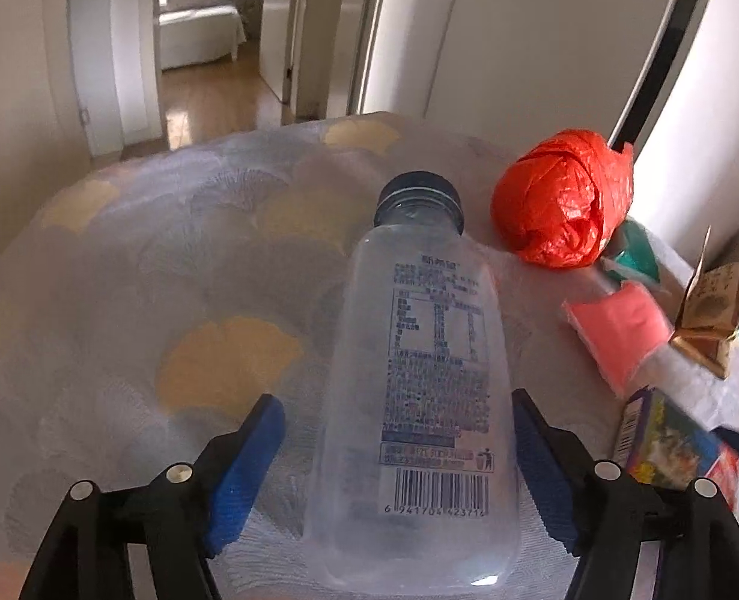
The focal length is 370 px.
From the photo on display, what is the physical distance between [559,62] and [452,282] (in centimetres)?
61.6

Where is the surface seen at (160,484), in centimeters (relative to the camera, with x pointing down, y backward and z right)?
(4.4, -7.1, -5.1)

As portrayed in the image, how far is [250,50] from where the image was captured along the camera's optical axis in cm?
272.2

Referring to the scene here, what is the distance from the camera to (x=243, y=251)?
172 mm

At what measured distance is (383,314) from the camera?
0.371 ft

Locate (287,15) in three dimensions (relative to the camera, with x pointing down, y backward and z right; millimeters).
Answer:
(-1655, -1655, -511)

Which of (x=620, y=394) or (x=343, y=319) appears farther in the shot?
(x=620, y=394)

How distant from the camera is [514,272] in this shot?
0.618 ft

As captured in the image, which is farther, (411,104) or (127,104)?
(127,104)

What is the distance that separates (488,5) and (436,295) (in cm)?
81.1

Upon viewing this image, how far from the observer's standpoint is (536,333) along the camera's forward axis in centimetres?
16.7

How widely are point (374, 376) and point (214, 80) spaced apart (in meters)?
3.039

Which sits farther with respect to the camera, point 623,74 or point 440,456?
point 623,74

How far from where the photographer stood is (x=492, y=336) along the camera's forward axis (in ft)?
0.380

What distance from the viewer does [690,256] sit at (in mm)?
1134

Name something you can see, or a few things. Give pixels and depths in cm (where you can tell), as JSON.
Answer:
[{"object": "clear plastic bottle", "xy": [419, 404]}, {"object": "table", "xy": [95, 279], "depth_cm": 15.4}]

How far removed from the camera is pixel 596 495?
63 mm

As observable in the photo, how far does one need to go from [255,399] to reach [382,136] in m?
0.205
